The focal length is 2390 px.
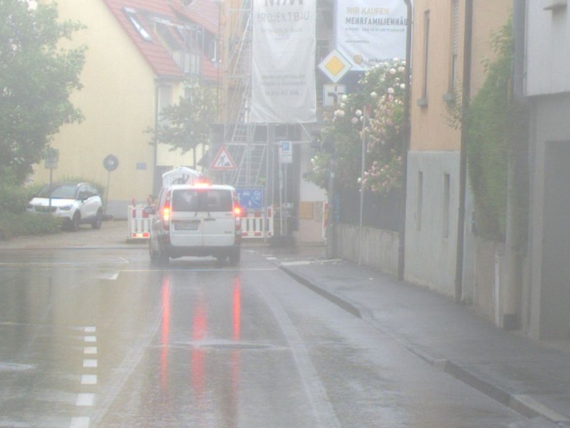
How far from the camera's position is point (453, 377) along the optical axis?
2007cm

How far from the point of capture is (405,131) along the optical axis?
42.7 m

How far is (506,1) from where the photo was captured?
31.8m

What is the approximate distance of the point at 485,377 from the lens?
784 inches

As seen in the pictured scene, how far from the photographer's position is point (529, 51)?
2635 cm

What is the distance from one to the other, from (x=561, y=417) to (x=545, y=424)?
0.15 metres

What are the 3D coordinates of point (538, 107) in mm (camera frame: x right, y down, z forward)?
(2768, -1156, 26013)

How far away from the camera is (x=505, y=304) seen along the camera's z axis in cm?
2942

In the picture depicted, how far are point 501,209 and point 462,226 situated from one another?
524 cm

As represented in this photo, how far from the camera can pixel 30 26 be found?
75.6 meters

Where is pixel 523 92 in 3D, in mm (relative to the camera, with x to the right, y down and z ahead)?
(2677, -1352, 26792)

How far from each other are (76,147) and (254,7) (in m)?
7.44

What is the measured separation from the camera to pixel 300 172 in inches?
3000

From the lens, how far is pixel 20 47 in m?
75.3

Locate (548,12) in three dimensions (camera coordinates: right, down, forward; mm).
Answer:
(2843, -2159, 25746)

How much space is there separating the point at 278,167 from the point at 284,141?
1055 millimetres
